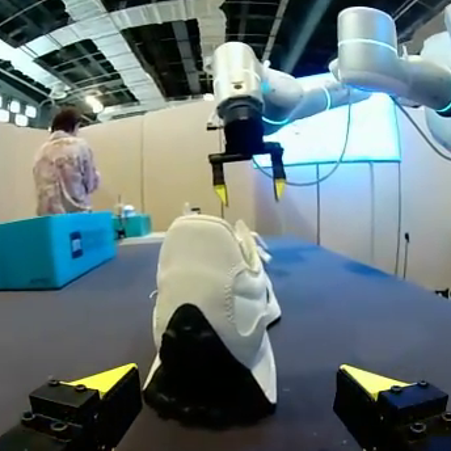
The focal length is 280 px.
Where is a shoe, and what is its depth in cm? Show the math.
Location: (211, 376)
Edge pixels: (154, 314), (266, 327)
Size in the image = sqrt((266 - 154)^2 + (327 - 314)^2) = 113 px
True size ≈ 6.6 cm
Distance from the camera = focal length * true size / size in the image = 280 * 6.6 / 113 = 16.4 cm
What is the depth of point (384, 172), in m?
2.131
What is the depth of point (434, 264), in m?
2.247
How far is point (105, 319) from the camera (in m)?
0.319
